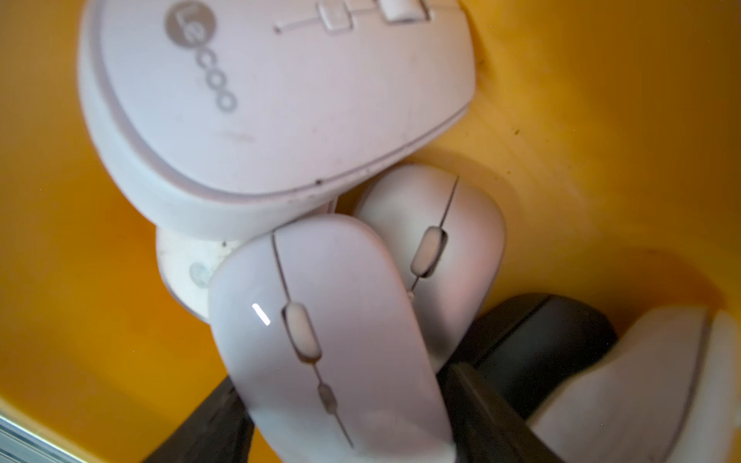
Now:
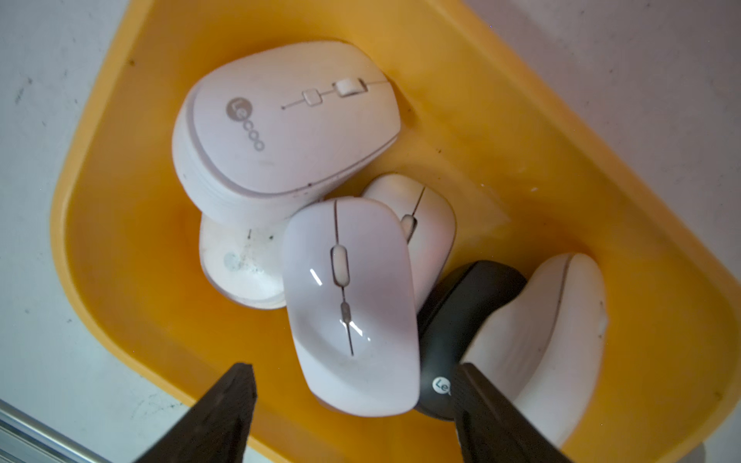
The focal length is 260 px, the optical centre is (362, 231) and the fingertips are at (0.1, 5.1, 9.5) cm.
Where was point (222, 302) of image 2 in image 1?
[191, 321]
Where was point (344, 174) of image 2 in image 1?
[379, 166]
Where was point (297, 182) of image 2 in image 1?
[296, 177]
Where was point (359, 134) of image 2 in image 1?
[410, 97]
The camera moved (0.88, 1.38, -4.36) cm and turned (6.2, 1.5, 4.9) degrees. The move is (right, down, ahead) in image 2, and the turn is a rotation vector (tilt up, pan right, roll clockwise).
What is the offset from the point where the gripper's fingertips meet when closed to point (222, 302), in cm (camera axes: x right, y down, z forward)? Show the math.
Same point in image 1: (191, 321)
Lens distortion: small
With the camera's turn undone = (191, 321) rotated by (-6.2, -1.5, -4.9) degrees = (183, 372)
Parallax in y = 372 - 302 = 70 px
Pixels from centre = 372 - 231 = 141 px
Depth = (focal length × move down - pixels from centre × move ahead) / parallax = (260 × 1.38 - 141 × (-4.36)) / 70 = (358.8 - (-614.76)) / 70 = 973.56 / 70 = 13.9 cm
Right of the camera ≈ -7.5 cm
Down from the camera ≈ 3.5 cm
Offset = (right, down, depth) - fingertips = (-7.5, 3.5, 13.9) - (0.1, 5.1, 9.5) = (-7.6, -1.6, 4.4) cm
Between the fingers? no
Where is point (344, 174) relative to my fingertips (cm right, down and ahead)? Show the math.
Same point in image 1: (379, 166)
Lens distortion: small
With the camera's turn undone = (379, 166) rotated by (-6.2, -1.5, -4.9) degrees = (368, 194)
Parallax in x = 368 - 344 = 24 px
Pixels from centre = 368 - 362 = 6 px
Depth = (focal length × move right - pixels from centre × move ahead) / parallax = (260 × 0.88 - 6 × (-4.36)) / 24 = (228.8 - (-26.16)) / 24 = 254.96 / 24 = 10.6 cm
Right of the camera = (x - centre x) × depth / focal length = (344 - 362) × 10.6 / 260 = -0.7 cm
Down from the camera = (y - centre y) × depth / focal length = (174 - 231) × 10.6 / 260 = -2.3 cm
Offset = (right, down, depth) - fingertips = (-0.7, -2.3, 10.6) - (0.1, 5.1, 9.5) = (-0.8, -7.4, 1.1) cm
Between the fingers? no
